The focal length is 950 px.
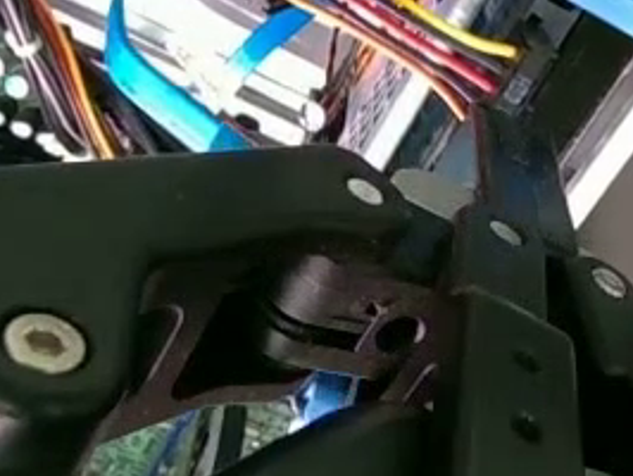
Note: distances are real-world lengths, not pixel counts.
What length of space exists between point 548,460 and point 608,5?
0.318ft

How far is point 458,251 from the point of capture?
0.12m

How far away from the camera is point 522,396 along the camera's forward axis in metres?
0.09

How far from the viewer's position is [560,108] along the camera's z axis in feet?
0.57

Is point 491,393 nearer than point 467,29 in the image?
Yes

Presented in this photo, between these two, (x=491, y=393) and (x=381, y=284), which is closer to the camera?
(x=491, y=393)

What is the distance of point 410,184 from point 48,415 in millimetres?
77

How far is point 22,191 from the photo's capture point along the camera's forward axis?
0.09m

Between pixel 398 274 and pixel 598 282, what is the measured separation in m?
0.03

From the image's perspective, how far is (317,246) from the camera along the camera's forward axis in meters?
0.11

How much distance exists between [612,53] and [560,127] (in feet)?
0.06

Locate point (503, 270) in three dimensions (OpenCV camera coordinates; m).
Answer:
(0.024, 0.004, 0.117)

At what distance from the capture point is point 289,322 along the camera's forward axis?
0.11 metres

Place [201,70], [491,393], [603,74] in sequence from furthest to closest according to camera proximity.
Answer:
[201,70]
[603,74]
[491,393]

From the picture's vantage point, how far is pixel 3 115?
325 millimetres

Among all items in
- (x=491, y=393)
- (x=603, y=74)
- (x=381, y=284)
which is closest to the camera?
(x=491, y=393)

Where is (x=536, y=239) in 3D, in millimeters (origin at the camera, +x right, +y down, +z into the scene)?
(31, 0, 131)

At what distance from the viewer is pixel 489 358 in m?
0.09

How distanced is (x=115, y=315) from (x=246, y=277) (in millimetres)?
27

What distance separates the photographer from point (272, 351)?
11.4cm

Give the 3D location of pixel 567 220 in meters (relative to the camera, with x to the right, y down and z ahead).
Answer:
(0.038, -0.003, 0.139)

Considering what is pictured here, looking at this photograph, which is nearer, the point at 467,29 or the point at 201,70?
the point at 467,29
